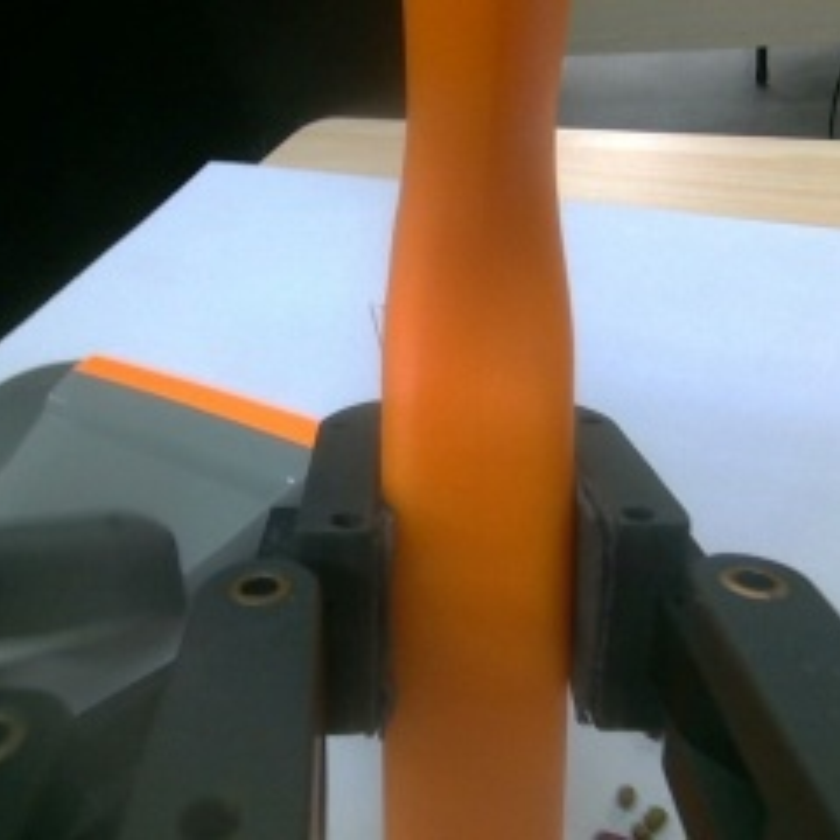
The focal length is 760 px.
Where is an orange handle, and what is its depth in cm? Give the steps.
Location: (477, 365)
Edges: (386, 420), (572, 420)
Span in pixels = 572 - 386 = 186 px
Physical span ≈ 2.1 cm
Depth = focal length × physical span / span in pixels = 760 × 2.1 / 186 = 8.6 cm
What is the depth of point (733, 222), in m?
0.323
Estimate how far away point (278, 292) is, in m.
0.387
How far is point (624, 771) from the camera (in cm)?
19.1
